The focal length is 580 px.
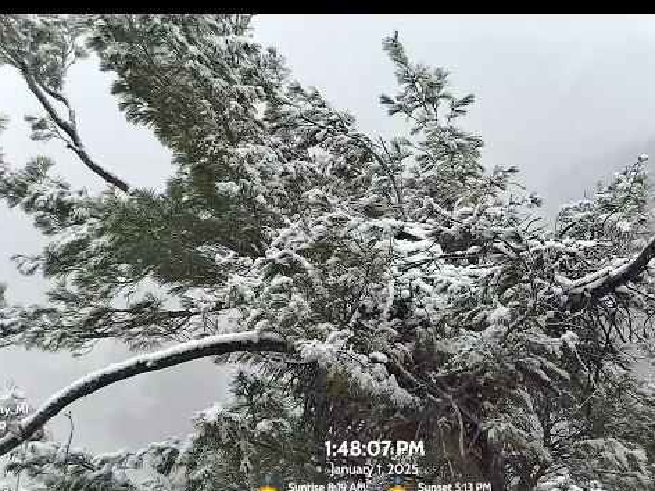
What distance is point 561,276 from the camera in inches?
112

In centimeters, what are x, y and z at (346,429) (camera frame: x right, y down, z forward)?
(10, 102, 319)

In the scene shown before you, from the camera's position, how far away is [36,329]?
3.95 m

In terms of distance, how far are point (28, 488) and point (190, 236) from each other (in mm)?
1689

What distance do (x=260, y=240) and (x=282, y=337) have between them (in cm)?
115

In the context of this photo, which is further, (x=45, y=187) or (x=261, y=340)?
(x=45, y=187)

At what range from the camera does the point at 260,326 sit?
2.92 m

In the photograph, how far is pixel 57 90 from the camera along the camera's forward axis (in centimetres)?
475

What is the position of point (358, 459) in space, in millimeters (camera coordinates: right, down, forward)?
(155, 1065, 2847)

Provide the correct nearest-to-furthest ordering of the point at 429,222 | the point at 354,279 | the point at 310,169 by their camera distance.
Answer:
the point at 354,279 < the point at 429,222 < the point at 310,169

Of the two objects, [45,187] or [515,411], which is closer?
[515,411]

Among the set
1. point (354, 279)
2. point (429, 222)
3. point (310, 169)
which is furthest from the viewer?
point (310, 169)

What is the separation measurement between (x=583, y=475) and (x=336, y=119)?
8.95ft

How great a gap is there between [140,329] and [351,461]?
1926mm

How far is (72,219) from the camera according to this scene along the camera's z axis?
14.1 ft

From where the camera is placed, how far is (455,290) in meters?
2.85

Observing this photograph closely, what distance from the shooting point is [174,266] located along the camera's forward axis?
395 centimetres

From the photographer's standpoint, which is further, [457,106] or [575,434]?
[457,106]

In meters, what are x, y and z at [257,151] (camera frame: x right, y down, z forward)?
(-0.46, -0.61, 3.88)

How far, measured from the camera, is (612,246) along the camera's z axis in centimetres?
312

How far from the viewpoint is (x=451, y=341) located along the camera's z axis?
2.96 metres

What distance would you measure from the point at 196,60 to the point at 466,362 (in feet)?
8.86

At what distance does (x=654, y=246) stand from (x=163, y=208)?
2.94m
